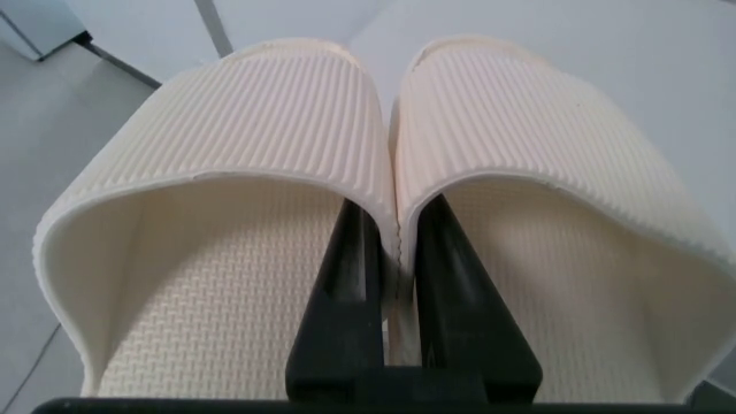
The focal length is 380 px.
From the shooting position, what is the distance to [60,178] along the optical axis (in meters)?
1.317

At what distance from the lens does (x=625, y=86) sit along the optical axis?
0.348 metres

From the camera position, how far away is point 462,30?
404 millimetres

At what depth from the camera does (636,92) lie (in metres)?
0.345
